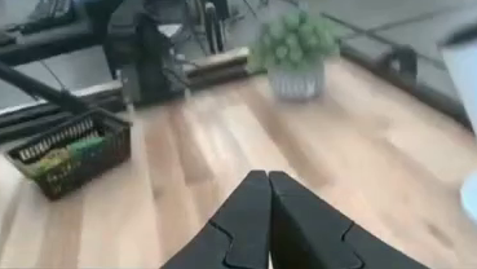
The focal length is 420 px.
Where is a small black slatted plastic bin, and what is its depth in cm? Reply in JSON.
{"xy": [84, 148], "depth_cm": 56.8}
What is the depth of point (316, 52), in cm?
62.7
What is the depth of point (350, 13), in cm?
364.4
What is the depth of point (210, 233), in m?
0.071
